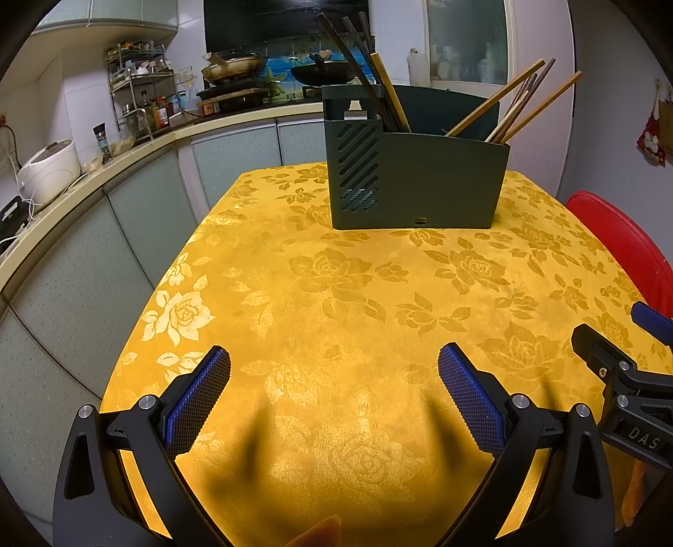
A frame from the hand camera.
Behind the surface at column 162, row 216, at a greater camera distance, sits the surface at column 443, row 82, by 0.124 meters.
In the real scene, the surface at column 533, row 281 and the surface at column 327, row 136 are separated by 0.260 meters, point to point.
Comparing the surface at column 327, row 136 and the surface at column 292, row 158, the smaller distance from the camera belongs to the surface at column 327, row 136.
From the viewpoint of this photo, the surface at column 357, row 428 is 0.136 meters away.
